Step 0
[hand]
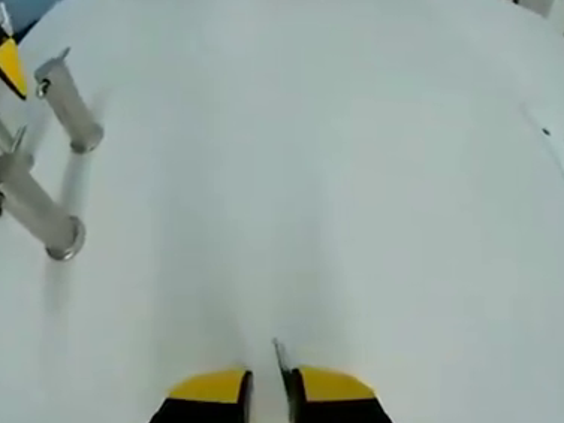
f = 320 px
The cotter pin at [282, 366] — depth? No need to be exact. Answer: 5 in.
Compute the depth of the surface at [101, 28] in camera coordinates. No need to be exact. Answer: 11 in.
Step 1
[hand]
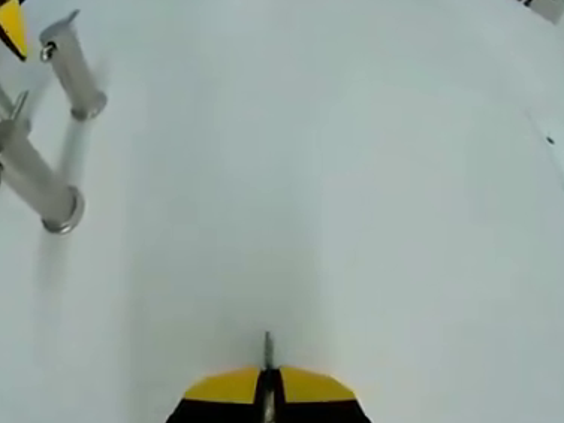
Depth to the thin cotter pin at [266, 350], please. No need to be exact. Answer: 5 in.
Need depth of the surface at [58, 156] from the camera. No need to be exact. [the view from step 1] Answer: 6 in.
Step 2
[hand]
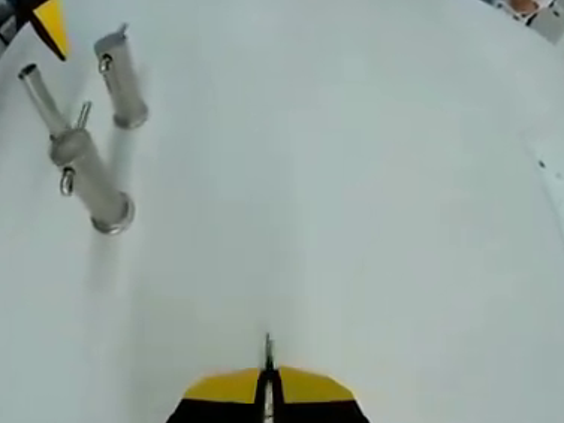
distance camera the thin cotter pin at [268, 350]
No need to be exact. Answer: 6 in.
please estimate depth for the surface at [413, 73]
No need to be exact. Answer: 11 in.
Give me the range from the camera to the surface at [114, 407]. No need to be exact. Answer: 5 in.
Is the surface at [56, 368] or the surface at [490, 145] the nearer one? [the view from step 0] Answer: The surface at [56, 368].
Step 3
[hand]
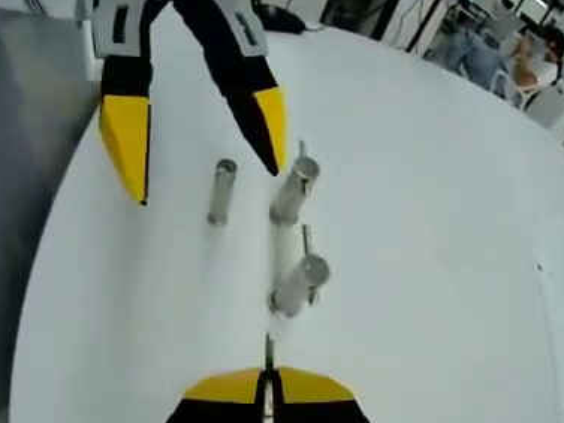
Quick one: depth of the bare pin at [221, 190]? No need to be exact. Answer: 8 in.
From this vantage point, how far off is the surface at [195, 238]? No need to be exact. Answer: 9 in.
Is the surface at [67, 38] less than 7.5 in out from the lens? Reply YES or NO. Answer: NO.
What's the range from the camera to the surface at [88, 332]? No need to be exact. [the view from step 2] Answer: 5 in.
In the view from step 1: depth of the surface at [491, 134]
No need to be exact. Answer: 8 in.
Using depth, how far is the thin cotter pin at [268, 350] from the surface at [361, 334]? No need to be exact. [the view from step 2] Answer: 2 in.
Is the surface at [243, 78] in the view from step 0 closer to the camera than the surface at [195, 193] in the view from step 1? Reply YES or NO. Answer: NO.
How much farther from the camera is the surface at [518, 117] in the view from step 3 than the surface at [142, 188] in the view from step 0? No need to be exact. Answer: 18 in.
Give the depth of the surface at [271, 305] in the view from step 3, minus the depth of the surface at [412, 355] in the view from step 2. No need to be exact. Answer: 3 in.
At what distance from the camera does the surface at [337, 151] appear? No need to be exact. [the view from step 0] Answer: 7 in.
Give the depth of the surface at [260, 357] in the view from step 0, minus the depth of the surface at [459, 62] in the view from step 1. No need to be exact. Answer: -5 in.
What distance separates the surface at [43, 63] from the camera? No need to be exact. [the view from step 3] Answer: 9 in.
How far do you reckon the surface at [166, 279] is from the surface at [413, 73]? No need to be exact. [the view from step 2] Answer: 11 in.
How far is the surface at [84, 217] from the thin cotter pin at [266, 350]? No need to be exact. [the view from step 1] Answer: 4 in.
